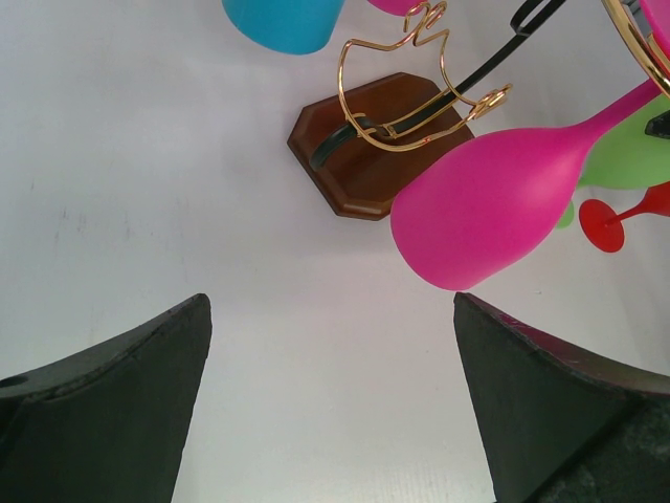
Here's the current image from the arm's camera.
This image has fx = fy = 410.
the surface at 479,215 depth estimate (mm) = 219
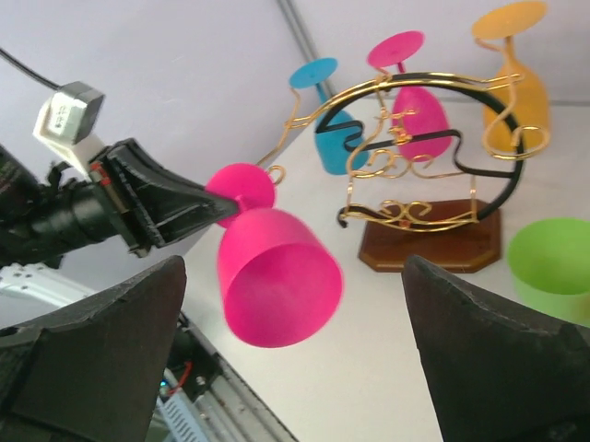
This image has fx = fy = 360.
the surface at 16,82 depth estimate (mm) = 644
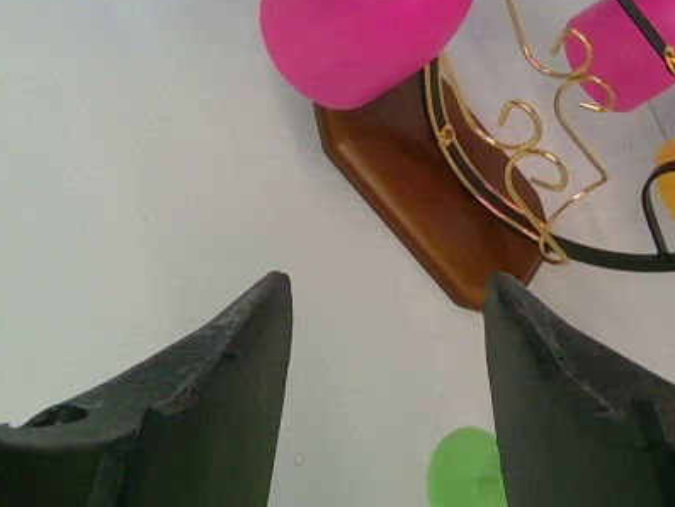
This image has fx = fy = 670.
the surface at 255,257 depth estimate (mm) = 414
